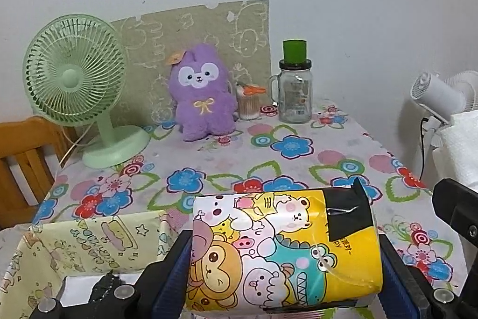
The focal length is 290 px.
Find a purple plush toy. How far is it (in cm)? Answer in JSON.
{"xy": [200, 95], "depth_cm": 59.2}
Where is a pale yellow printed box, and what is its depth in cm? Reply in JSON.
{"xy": [45, 254], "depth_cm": 25.2}
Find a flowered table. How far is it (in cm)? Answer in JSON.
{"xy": [293, 147], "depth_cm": 57.5}
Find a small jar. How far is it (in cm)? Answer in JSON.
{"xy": [249, 105], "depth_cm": 67.8}
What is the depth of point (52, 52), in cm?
35.7
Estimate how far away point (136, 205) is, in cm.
43.1
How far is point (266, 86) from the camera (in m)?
0.752
